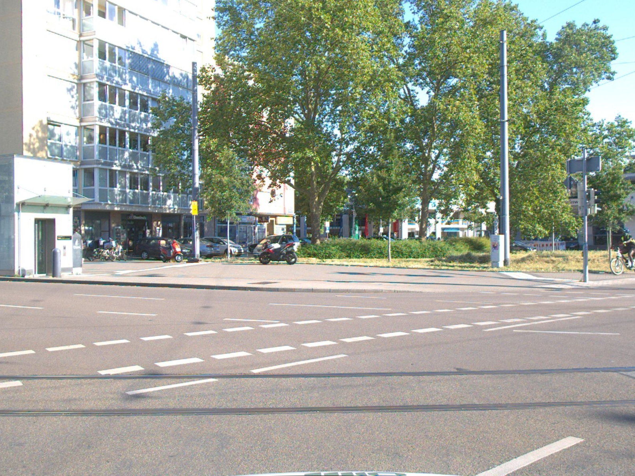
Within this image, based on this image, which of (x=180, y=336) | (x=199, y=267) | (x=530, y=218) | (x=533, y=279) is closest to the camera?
(x=180, y=336)

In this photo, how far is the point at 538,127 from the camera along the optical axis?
45.7 metres

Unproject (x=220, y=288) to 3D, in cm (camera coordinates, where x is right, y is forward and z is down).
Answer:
(-290, 1926, 143)

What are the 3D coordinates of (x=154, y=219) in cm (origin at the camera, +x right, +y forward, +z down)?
(-1261, 4972, -135)

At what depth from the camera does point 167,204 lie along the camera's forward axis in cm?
4898

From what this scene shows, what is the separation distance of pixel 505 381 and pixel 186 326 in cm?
572

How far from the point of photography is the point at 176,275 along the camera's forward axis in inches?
973

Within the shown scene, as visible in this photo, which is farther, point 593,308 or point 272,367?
point 593,308

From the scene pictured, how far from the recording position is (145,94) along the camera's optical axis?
46.7m

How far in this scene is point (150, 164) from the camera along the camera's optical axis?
47.3 meters

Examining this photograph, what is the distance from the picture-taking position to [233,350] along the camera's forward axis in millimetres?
8555

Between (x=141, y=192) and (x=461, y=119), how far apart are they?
23.3m

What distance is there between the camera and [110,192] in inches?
1720

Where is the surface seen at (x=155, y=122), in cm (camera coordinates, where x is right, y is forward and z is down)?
(-1018, 4027, -693)

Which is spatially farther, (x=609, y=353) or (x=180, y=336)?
(x=180, y=336)

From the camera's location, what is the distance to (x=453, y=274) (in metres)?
24.2

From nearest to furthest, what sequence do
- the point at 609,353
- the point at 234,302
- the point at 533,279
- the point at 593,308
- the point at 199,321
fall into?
1. the point at 609,353
2. the point at 199,321
3. the point at 593,308
4. the point at 234,302
5. the point at 533,279

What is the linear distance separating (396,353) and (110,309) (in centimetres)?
713

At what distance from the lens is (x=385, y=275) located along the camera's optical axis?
24.0 m

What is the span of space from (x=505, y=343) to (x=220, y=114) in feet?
113

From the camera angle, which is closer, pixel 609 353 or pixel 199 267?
pixel 609 353

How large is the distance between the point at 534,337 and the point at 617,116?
45.3 meters

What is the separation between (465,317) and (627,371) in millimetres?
4350
